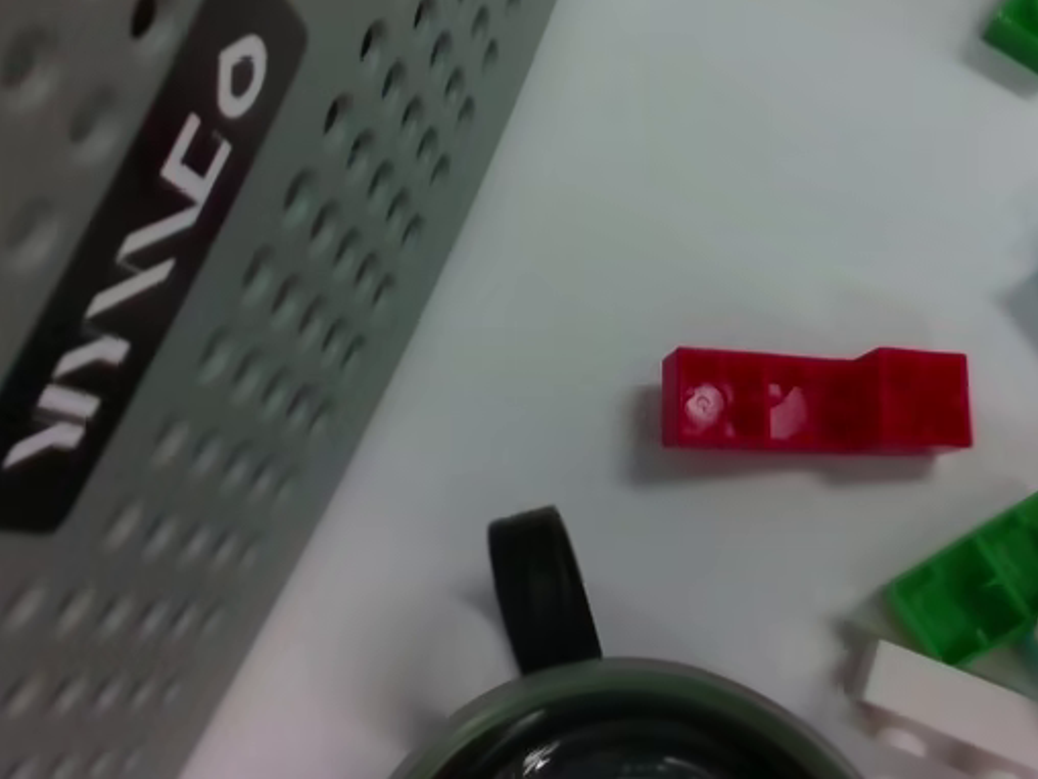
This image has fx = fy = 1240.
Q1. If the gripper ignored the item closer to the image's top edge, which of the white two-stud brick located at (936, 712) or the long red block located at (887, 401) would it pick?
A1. the white two-stud brick

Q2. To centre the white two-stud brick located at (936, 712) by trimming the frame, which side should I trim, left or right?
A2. left

